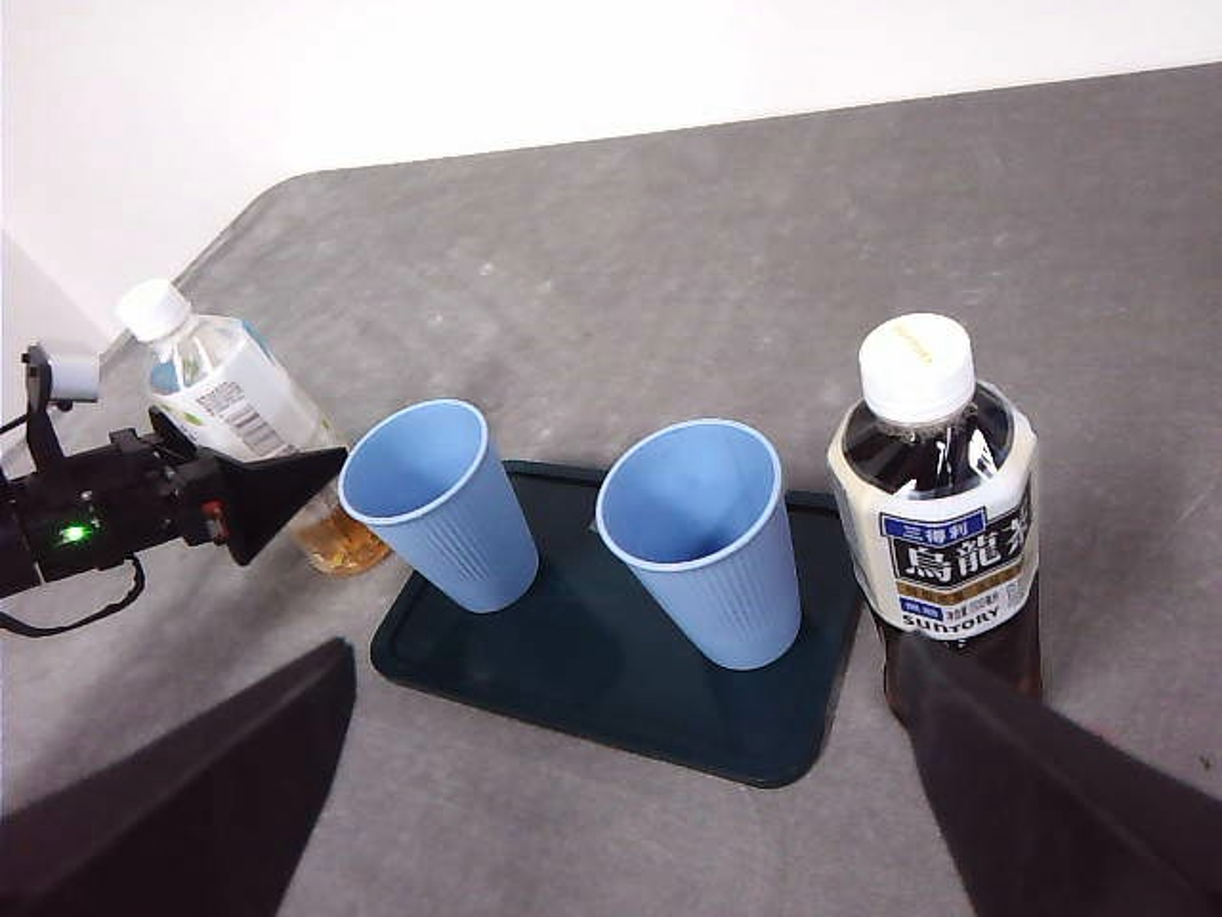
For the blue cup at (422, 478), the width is 7 cm.
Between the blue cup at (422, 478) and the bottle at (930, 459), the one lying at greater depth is the blue cup.
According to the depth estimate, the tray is 45 cm from the camera.
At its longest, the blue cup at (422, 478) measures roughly 12 cm.
